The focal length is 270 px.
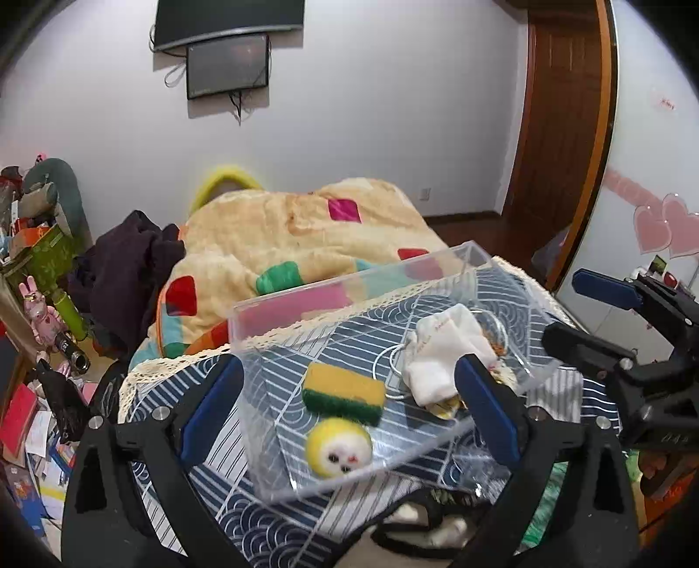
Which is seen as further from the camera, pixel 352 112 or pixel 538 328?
pixel 352 112

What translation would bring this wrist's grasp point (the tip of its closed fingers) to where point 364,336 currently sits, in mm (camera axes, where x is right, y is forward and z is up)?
(15, 145, -21)

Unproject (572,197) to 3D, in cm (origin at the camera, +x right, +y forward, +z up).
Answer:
(157.3, 133.9, 60.4)

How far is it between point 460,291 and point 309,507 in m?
0.279

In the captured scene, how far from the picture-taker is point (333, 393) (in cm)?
19.0

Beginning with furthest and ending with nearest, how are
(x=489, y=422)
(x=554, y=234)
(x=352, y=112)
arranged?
(x=554, y=234), (x=352, y=112), (x=489, y=422)

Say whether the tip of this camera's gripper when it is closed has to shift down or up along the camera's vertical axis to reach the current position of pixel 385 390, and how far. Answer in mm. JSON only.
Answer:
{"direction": "down", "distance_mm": 50}

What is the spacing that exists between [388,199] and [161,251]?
634 mm

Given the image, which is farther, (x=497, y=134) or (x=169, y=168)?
(x=497, y=134)

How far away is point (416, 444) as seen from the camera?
188mm

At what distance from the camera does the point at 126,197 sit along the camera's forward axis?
3.322 ft

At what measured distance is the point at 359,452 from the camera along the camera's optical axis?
15.5 centimetres

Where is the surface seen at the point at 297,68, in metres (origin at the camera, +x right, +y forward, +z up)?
(-0.260, 1.006, 1.068)

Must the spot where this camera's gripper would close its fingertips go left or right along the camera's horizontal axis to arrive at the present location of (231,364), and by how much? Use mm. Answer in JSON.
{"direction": "left", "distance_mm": 48}

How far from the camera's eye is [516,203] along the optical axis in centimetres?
188.7

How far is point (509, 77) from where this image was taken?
53.33 inches

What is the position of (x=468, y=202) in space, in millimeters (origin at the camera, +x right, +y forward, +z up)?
(976, 1984, 658)

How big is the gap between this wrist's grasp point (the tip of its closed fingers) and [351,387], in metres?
0.078

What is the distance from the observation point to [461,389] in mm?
102

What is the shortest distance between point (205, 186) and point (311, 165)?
585mm

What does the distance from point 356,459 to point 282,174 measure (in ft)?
4.700

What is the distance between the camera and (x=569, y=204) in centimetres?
138.8

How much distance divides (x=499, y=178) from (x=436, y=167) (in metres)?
0.757

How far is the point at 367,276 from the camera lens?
9.58 inches

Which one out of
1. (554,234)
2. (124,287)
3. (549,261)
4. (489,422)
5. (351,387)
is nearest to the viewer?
(489,422)

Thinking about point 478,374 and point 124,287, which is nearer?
point 478,374

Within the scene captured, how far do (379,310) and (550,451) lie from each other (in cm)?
24.7
